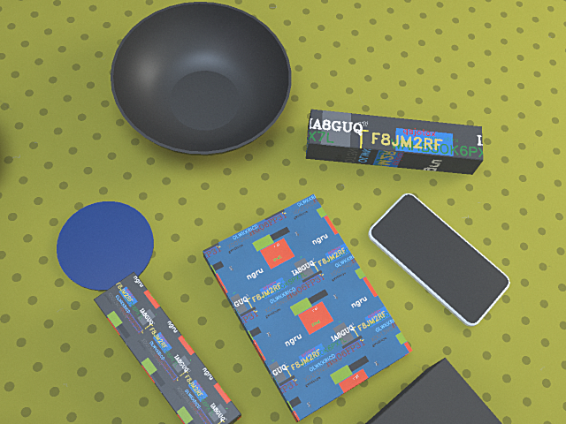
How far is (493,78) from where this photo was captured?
32.87 inches

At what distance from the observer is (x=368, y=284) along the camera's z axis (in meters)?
0.70

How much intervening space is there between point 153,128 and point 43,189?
134 millimetres

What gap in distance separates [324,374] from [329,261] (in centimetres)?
11.7

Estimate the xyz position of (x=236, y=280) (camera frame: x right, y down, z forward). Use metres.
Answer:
(-0.048, 0.070, 0.697)

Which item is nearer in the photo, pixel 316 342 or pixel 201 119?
pixel 316 342

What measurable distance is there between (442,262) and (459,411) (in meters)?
0.17

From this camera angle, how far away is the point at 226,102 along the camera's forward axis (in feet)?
2.60

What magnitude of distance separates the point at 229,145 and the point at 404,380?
0.32 m

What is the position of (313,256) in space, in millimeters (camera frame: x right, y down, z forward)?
(32, 47, 711)

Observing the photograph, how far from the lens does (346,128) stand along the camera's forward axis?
750 millimetres

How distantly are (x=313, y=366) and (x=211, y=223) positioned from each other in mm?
192

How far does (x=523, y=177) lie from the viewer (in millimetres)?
785

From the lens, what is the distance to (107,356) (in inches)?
26.85

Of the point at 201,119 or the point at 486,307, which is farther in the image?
the point at 201,119

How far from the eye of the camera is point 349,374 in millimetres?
667

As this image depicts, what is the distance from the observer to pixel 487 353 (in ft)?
2.31

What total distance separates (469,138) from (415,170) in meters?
0.07

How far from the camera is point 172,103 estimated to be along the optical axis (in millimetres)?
789

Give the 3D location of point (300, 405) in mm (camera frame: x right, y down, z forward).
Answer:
(17, 188, 653)
